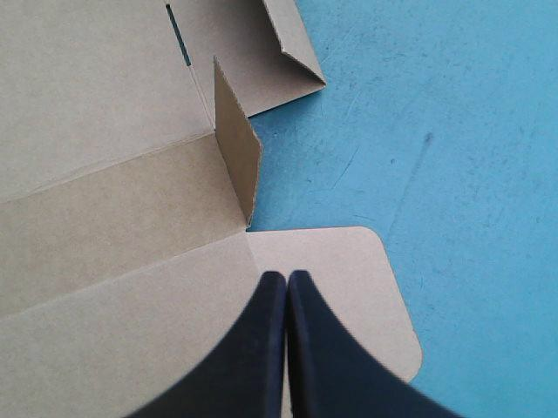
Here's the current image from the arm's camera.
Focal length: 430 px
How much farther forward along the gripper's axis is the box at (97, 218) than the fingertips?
Approx. 0.219m.
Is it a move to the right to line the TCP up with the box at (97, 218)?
Nope.
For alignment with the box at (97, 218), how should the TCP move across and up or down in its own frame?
0.150m left, then 0.075m down.
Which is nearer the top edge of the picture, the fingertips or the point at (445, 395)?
The fingertips.
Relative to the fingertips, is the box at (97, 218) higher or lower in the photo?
Higher.
